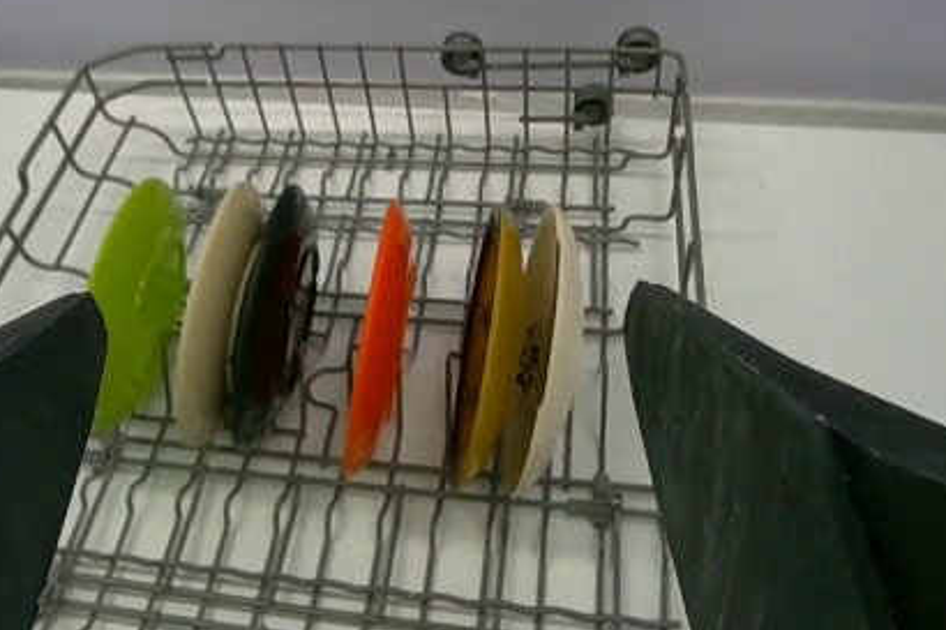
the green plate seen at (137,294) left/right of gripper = Left.
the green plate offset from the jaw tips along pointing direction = 19.6 centimetres.
